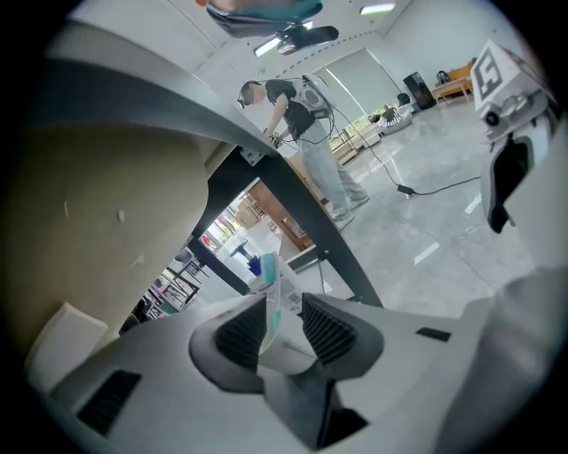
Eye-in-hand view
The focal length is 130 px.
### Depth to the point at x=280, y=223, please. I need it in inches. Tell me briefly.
Looking through the camera, the point at x=280, y=223 is about 42 in away.

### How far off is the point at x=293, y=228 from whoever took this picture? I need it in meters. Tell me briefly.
The z-distance from the camera to the point at x=293, y=228 is 1.10 m.

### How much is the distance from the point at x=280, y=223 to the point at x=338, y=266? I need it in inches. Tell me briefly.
Between the point at x=280, y=223 and the point at x=338, y=266, the distance is 30 in.

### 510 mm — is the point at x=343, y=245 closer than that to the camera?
Yep.

